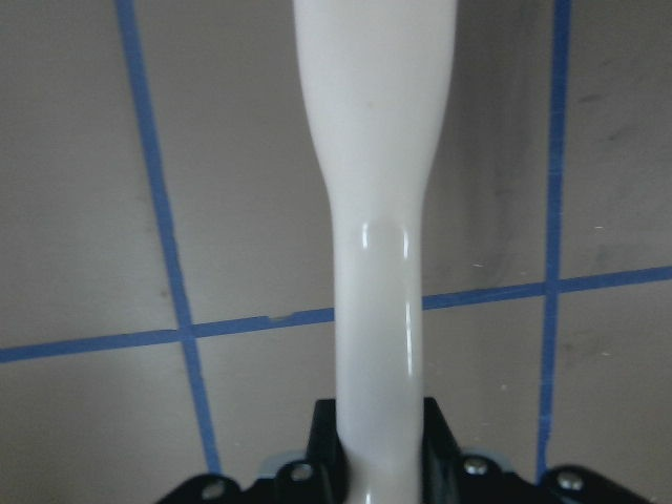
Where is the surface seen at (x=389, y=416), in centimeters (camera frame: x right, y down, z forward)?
(1.3, 4.1, 12.3)

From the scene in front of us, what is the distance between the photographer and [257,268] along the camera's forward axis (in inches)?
12.22

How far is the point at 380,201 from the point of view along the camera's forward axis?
0.394 feet

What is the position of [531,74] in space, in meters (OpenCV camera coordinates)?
(0.113, -0.105, 0.283)

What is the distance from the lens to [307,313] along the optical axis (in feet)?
1.056

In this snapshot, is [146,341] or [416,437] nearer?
[416,437]

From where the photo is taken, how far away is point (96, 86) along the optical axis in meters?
0.272

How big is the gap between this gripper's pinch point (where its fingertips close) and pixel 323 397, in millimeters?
192

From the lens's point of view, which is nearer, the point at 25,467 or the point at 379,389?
the point at 379,389

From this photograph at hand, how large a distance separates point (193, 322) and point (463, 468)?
9.50 inches

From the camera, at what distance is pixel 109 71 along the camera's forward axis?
27.0cm

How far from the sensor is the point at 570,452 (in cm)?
36.8

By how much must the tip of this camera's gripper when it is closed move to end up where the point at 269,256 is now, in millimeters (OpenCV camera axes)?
(-55, -56, 148)

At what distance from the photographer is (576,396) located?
35.3 centimetres

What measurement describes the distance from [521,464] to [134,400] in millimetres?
287

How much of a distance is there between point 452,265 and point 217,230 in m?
0.151

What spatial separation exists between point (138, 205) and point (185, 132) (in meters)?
0.053

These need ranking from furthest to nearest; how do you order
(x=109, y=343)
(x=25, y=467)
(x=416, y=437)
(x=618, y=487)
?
(x=25, y=467) → (x=109, y=343) → (x=416, y=437) → (x=618, y=487)

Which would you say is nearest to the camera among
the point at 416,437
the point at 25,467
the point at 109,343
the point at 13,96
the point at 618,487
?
the point at 618,487

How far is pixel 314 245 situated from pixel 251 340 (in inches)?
3.10

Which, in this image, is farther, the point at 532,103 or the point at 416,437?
the point at 532,103

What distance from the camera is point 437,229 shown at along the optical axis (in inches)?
12.17

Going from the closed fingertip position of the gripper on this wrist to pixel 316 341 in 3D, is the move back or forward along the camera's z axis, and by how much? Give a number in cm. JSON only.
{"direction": "forward", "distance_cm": 16.8}

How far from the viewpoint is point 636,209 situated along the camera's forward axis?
0.312 m

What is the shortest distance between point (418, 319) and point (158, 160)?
0.708ft

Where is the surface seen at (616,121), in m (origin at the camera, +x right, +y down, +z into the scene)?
(0.169, -0.080, 0.294)

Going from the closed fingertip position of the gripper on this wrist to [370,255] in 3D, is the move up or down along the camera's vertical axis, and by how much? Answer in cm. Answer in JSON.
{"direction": "up", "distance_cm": 5.7}
